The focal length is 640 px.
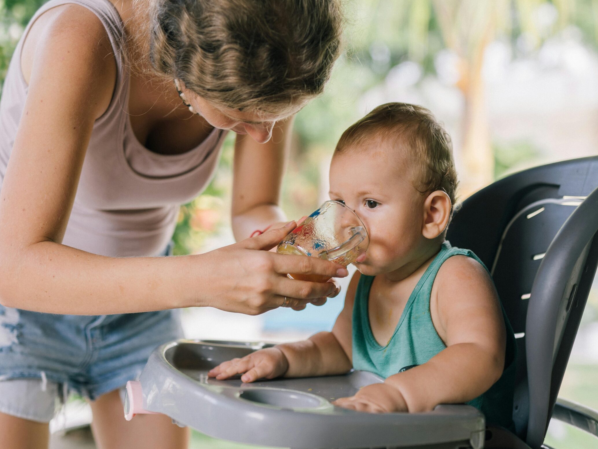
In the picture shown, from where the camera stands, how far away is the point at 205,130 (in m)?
1.19

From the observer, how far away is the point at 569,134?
6.33m

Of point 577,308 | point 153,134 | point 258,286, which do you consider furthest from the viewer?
point 153,134

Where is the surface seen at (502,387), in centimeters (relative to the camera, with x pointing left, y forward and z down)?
(-31, 96, 25)

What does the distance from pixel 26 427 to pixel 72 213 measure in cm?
38

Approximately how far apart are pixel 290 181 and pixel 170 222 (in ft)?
18.9

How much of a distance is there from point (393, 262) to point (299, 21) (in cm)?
40

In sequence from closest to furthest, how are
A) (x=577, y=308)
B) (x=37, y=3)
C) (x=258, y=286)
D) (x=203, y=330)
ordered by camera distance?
(x=258, y=286) → (x=577, y=308) → (x=37, y=3) → (x=203, y=330)

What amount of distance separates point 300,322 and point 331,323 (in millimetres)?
359

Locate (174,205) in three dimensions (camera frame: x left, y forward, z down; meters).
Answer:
(0.26, 1.31, -0.04)

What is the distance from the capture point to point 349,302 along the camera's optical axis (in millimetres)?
1128

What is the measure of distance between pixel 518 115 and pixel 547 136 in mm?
350

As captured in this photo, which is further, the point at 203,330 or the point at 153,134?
the point at 203,330

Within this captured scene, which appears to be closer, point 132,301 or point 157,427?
point 132,301

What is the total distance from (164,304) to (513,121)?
241 inches

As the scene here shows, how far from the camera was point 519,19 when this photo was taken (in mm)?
5667

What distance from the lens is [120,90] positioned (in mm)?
973

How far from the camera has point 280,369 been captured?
98 cm

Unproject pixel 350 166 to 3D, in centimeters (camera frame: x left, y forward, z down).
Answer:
(-8, 100, -9)

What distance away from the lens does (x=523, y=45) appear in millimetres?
5820

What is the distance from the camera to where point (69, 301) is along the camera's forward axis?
796 mm

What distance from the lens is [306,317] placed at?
5.68 meters
